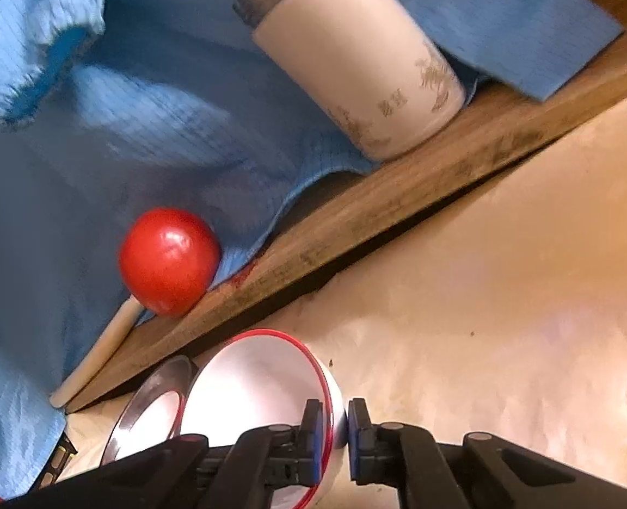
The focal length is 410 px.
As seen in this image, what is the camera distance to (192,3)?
0.203m

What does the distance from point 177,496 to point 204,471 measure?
0.045 ft

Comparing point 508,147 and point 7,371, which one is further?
point 7,371

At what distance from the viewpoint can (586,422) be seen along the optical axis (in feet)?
0.329

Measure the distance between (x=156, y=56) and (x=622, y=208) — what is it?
270 millimetres

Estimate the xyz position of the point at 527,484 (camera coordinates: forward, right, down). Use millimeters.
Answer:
(62, 42, 44)

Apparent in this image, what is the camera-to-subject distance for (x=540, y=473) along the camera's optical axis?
6.2cm

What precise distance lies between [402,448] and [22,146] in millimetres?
364

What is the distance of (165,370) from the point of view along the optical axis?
26.8 centimetres

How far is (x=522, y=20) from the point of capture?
145mm

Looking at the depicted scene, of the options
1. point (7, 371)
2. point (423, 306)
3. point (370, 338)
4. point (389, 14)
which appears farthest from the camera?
point (7, 371)

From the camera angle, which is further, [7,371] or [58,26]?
[7,371]

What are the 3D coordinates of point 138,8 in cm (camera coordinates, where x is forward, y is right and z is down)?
(20.9, -11.3, -16.3)

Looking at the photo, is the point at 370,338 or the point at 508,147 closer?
the point at 508,147

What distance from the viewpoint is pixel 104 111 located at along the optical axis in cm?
22.2

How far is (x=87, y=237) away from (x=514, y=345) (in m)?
0.355

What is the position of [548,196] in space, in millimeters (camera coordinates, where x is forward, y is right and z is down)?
(134, 88, -25)

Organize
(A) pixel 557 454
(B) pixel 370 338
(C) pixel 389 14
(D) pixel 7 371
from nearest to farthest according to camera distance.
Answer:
(A) pixel 557 454 → (C) pixel 389 14 → (B) pixel 370 338 → (D) pixel 7 371

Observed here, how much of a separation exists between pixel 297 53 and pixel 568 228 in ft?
0.449

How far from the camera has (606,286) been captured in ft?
0.402

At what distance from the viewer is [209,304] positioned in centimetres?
24.3

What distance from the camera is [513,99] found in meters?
0.147

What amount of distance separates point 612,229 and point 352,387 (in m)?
0.144
